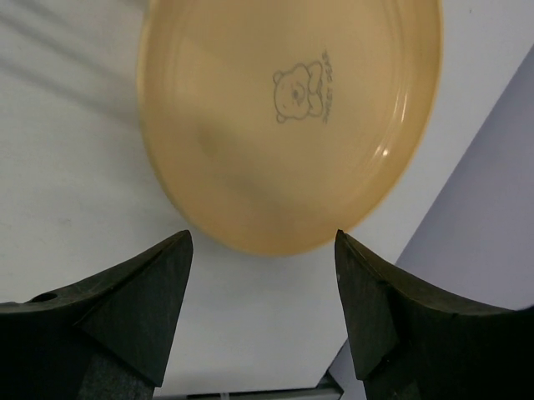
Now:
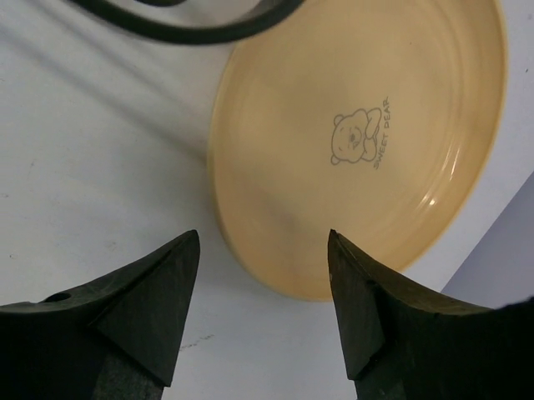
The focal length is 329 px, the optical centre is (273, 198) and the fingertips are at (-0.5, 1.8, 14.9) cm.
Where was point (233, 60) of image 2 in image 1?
[149, 18]
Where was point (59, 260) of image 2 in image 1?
[16, 242]
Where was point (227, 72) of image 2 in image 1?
[144, 33]
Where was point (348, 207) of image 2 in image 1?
[303, 164]
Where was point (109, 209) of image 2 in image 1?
[56, 187]
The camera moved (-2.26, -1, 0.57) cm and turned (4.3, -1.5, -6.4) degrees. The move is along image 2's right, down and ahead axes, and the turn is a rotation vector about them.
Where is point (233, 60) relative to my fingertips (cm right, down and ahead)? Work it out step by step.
Match in image 1: (149, 18)
Lens distortion: small
With the camera's turn undone = (149, 18) rotated by (-4.3, 1.5, 6.4) degrees = (182, 39)
Disparity in x = 182 − 233 = -51 px
Pixels from centre = 182 − 273 = -91 px
Depth = (focal length × move right − pixels from centre × move ahead) / disparity = (329 × (-2.26) − (-91) × 0.57) / (-51) = (-743.54 − (-51.87)) / (-51) = -691.67 / (-51) = 13.6 cm
Right of the camera = (x − centre x) × depth / focal length = (233 − 273) × 13.6 / 329 = -1.7 cm
Down from the camera = (y − centre y) × depth / focal length = (60 − 198) × 13.6 / 329 = -5.7 cm
From the fingertips = (right, down, depth) − fingertips = (-1.7, -5.7, 13.6) − (-0.5, 1.8, 14.9) = (-1.2, -7.5, -1.3) cm
Between the fingers? no
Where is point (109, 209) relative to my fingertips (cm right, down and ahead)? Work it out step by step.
Match in image 1: (56, 187)
Lens distortion: small
With the camera's turn undone = (56, 187) rotated by (-4.3, 1.5, 6.4) degrees = (70, 188)
Disparity in x = 70 − 109 = -39 px
Pixels from centre = 70 − 273 = -203 px
Depth = (focal length × move right − pixels from centre × move ahead) / disparity = (329 × (-2.26) − (-203) × 0.57) / (-39) = (-743.54 − (-115.71)) / (-39) = -627.83 / (-39) = 16.1 cm
Right of the camera = (x − centre x) × depth / focal length = (109 − 273) × 16.1 / 329 = -8.0 cm
Down from the camera = (y − centre y) × depth / focal length = (209 − 198) × 16.1 / 329 = 0.5 cm
From the fingertips = (right, down, depth) − fingertips = (-8.0, 0.5, 16.1) − (-0.5, 1.8, 14.9) = (-7.5, -1.3, 1.2) cm
Between the fingers? no
